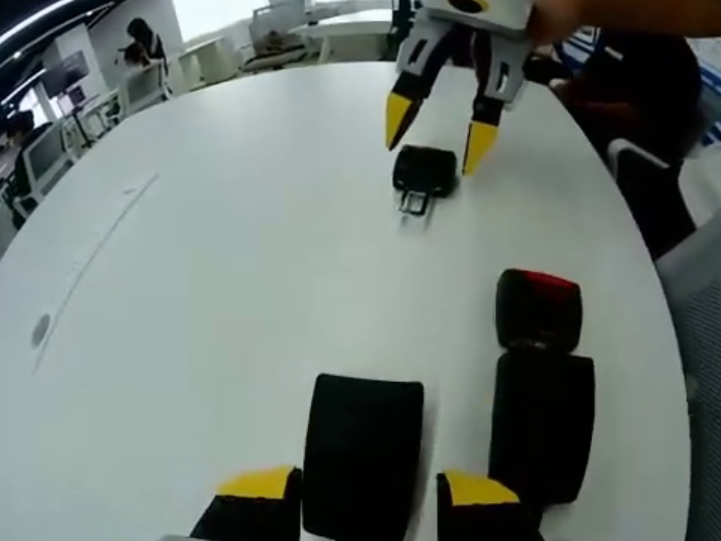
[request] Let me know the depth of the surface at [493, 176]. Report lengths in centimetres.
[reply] 26.7 cm
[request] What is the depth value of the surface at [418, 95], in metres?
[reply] 0.228 m
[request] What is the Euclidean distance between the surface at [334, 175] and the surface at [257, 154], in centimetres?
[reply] 11.0 cm
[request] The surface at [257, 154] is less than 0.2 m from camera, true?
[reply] No
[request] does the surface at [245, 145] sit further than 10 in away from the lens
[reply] Yes
